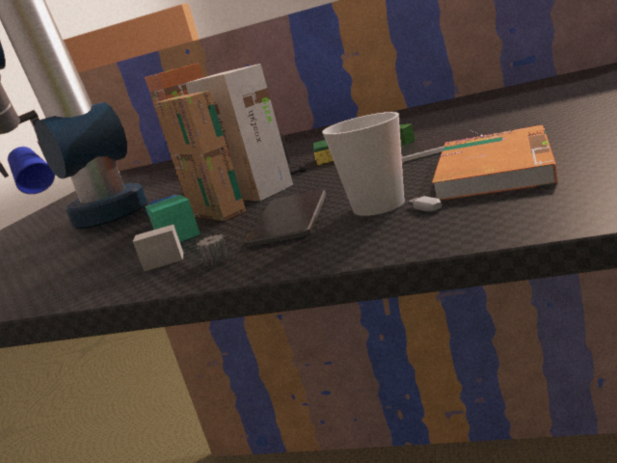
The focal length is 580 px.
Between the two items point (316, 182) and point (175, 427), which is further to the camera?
point (175, 427)

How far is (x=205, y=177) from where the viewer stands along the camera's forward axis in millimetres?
736

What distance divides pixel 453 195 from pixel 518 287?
2.721 ft

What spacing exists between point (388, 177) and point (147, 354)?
212.5cm

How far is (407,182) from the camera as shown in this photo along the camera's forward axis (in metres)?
0.70

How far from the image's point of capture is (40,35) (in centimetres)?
87.0

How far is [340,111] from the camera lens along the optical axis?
1.28 metres

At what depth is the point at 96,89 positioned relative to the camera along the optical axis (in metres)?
1.38

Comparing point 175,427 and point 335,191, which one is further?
point 175,427

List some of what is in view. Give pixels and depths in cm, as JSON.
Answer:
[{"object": "cup", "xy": [33, 174], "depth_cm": 126.5}, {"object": "book", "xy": [495, 164], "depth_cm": 61.1}, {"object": "cube", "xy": [174, 215], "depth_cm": 70.2}]

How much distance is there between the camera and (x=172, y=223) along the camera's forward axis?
2.303ft

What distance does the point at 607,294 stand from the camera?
1307 millimetres

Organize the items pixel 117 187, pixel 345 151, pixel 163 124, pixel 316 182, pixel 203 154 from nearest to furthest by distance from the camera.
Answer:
pixel 345 151 → pixel 203 154 → pixel 163 124 → pixel 316 182 → pixel 117 187

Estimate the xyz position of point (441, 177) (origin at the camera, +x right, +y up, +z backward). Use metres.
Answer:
(0.142, 0.057, -0.614)

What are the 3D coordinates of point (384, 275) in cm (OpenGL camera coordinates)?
(6.4, -3.7, -48.7)

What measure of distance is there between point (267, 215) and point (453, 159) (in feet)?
0.75

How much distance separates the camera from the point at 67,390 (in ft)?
7.78

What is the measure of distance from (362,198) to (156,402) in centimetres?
174.3
